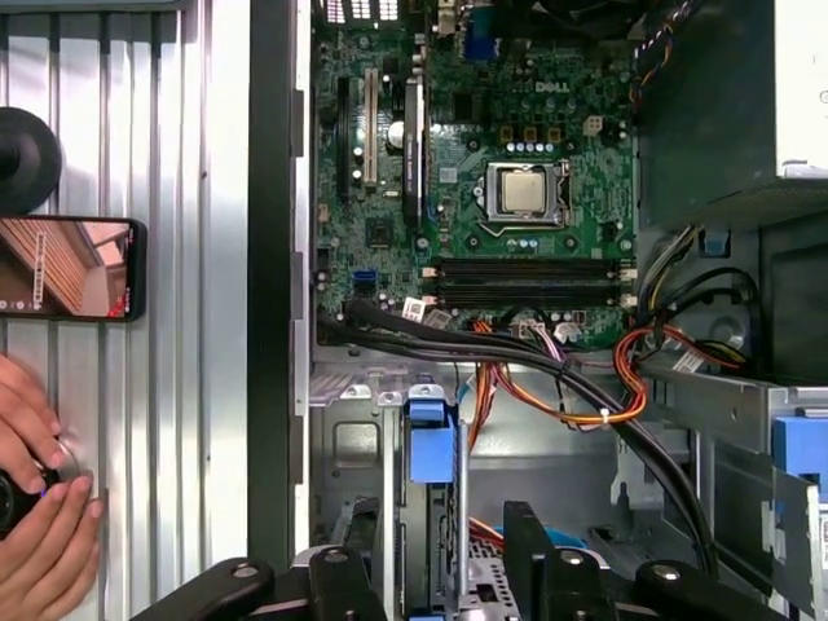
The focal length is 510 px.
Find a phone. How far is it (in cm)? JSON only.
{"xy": [70, 268], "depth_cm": 38.6}
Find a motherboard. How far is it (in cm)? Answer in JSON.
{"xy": [475, 161], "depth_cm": 39.1}
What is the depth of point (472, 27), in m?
0.37
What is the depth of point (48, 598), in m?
0.36
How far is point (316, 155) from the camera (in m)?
0.39
